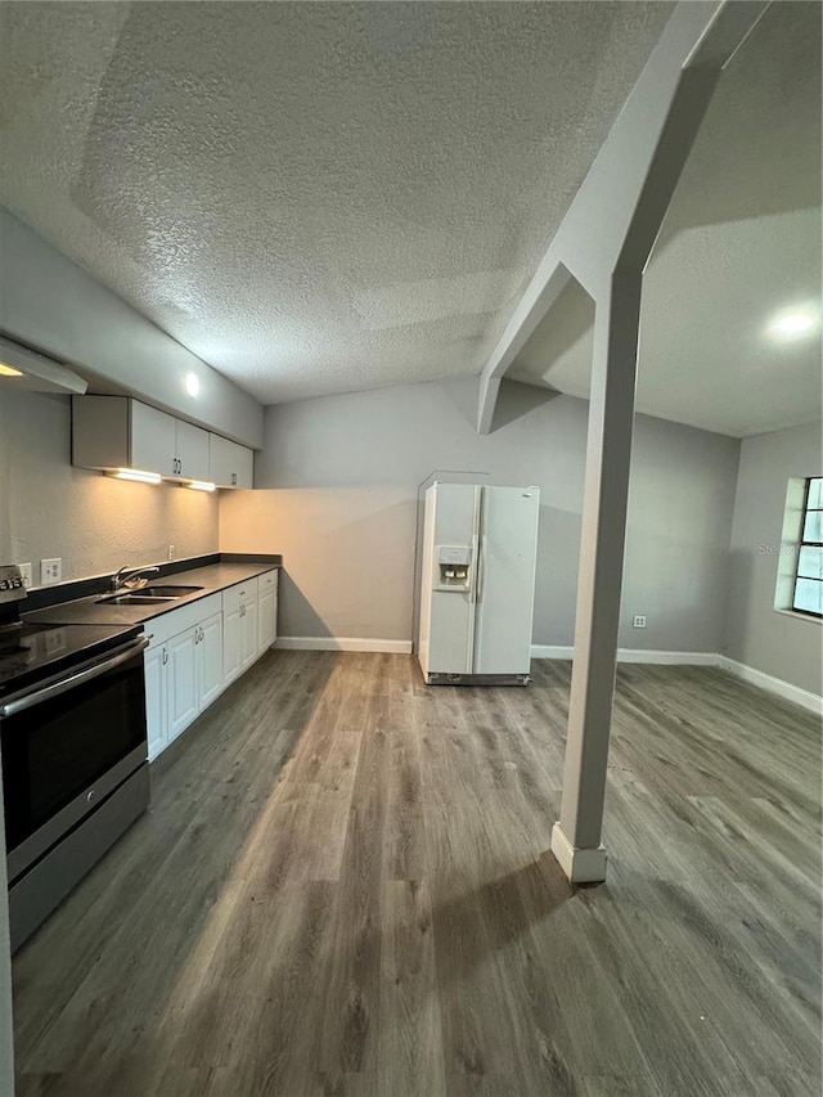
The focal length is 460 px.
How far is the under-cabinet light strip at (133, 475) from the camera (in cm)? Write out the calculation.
Opposite edges: (111, 472), (161, 481)
True size ≈ 33.3 cm
Size in the image = √((161 − 111)² + (481 − 472)²) = 51 px
Depth = focal length × true size ÷ size in the image = 460 × 33.3 ÷ 51 = 300.4 cm
